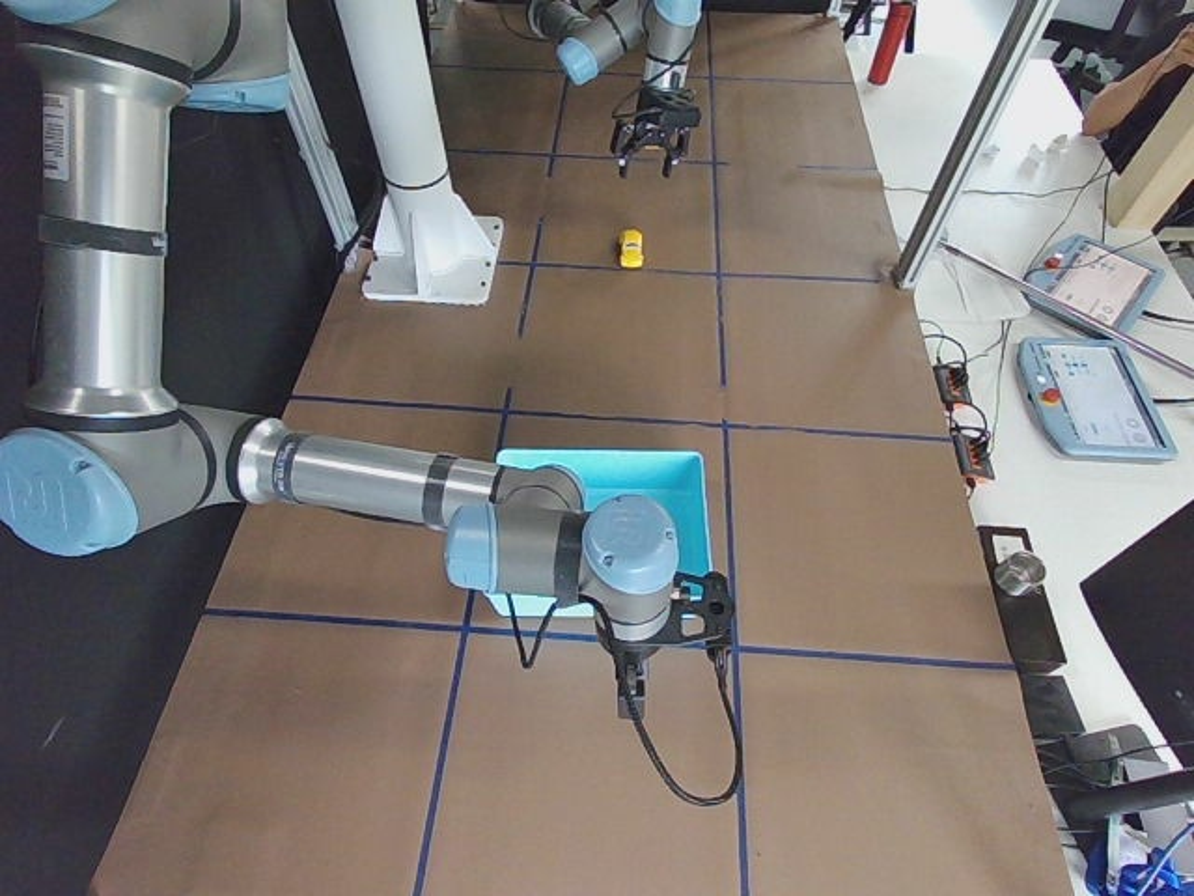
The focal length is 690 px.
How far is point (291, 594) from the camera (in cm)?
105.7
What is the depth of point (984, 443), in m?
1.283
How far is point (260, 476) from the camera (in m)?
0.719
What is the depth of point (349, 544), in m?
1.106
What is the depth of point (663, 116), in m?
1.173
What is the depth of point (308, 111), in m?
1.211
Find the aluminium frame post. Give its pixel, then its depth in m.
(999, 84), 1.088 m
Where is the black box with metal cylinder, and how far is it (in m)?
(1017, 570), 1.088 m
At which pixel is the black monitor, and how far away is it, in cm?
(1140, 605), 90.9 cm
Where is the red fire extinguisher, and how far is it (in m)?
(887, 51), 2.044 m
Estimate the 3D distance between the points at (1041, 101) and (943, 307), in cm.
102.1
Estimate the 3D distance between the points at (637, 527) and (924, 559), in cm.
74.0
